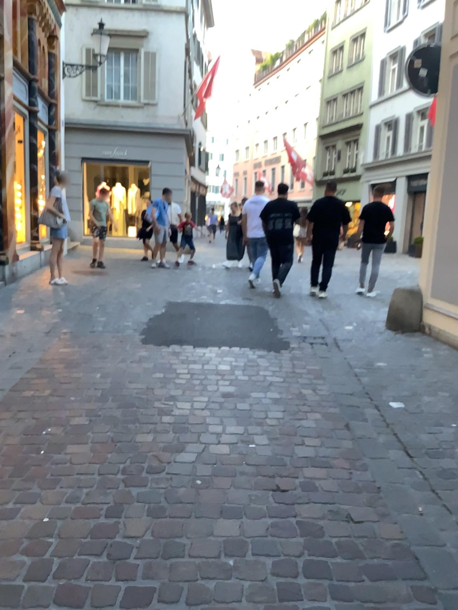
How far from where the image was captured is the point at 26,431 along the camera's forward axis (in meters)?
2.79

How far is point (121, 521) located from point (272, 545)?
0.59 meters

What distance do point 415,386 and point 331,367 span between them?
0.68 metres

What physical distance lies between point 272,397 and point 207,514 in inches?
56.1

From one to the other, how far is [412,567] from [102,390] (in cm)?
220

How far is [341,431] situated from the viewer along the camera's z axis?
9.70 ft

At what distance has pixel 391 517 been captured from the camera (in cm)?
213

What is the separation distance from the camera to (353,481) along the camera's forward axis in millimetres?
2404

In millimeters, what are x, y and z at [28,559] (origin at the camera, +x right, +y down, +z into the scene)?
(-693, 910, 1773)

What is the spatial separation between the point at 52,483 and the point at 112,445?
413 mm

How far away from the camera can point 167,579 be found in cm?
171

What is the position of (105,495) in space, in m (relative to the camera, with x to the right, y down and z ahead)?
(-0.52, 0.84, 2.18)

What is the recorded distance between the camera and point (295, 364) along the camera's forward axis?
4.19 meters

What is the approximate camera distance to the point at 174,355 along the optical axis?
4285 millimetres

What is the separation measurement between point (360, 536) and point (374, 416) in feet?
4.21

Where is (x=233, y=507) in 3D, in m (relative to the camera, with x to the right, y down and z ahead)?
(0.02, 0.87, 2.12)

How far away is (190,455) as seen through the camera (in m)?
2.56

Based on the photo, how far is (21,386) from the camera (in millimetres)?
3516
